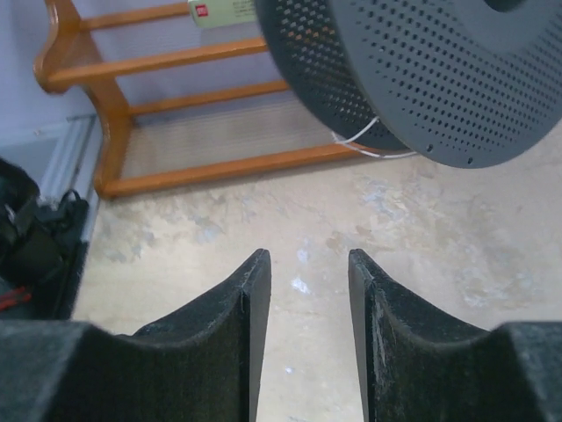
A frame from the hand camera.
For alignment with the dark perforated spool @ (x=470, y=68), would you move the gripper left or right?
=> right
Project the fingertip-to-perforated flange @ (x=294, y=21) vector onto the approach axis: how long is it? [centimeters] No need to be exact. Don't use digits.
=> ten centimetres
Compute the depth of the dark perforated spool @ (x=470, y=68) in camera coordinates. [centimeters] No need to be exact. Don't use digits.
=> seventeen centimetres
Verify: TCP axis passes within 2 centimetres of the perforated flange @ (x=294, y=21).
=> no
